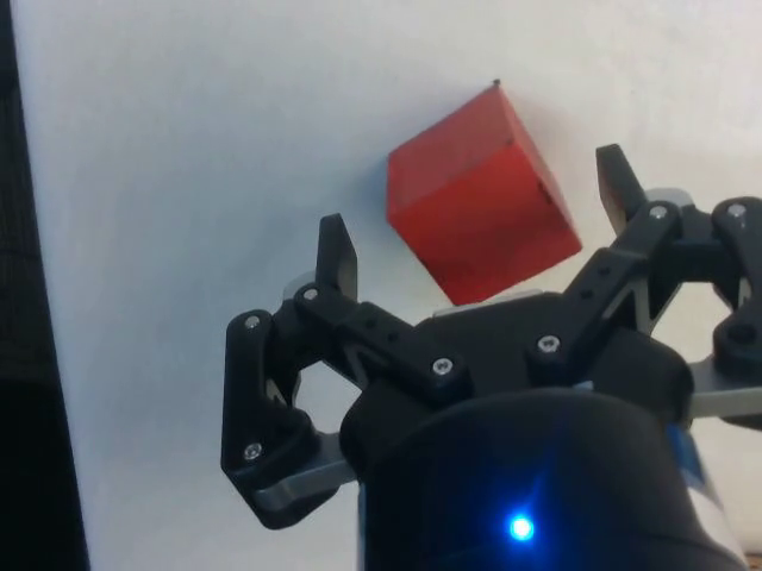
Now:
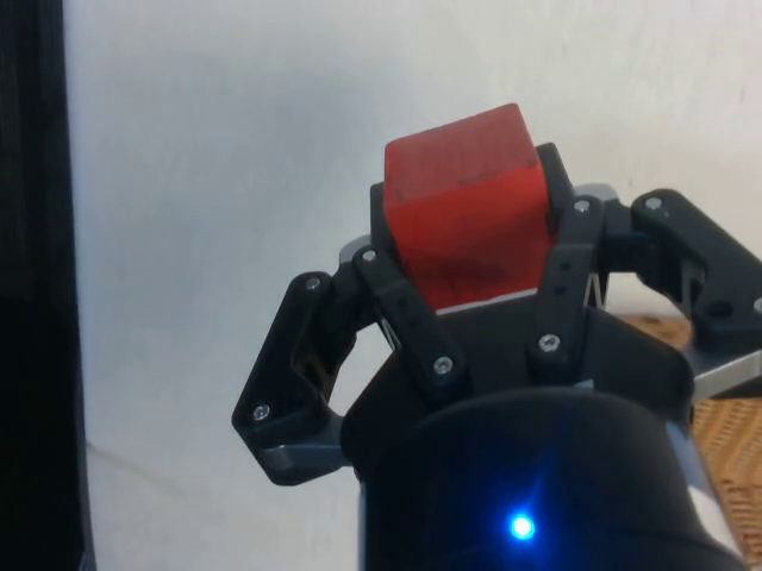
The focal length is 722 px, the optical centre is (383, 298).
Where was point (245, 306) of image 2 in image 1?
[254, 551]
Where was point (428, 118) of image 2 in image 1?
hidden
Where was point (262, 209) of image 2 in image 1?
hidden
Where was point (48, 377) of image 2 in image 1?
hidden
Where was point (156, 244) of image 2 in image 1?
[158, 502]
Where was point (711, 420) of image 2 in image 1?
out of view
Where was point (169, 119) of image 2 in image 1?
[163, 401]
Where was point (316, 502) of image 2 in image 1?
out of view
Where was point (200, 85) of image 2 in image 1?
[193, 372]
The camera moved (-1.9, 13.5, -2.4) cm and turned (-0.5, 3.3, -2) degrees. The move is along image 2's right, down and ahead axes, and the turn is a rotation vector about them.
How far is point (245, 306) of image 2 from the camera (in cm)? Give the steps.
In image 1: (254, 551)
Lens distortion: small
With the camera's turn undone = (254, 551) rotated by (0.5, -3.3, 2) degrees = (202, 542)
Disparity in y = 542 - 306 = 236 px
Pixels from centre = 542 - 298 = 244 px
Depth = (focal length * move down - pixels from centre * move ahead) / disparity = (722 * 13.5 - 244 * (-2.4)) / 236 = (9747 - (-585.6)) / 236 = 10332.6 / 236 = 43.8 cm
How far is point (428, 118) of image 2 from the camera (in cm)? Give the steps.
In image 1: hidden, so can't triangulate
Depth: about 37.4 cm
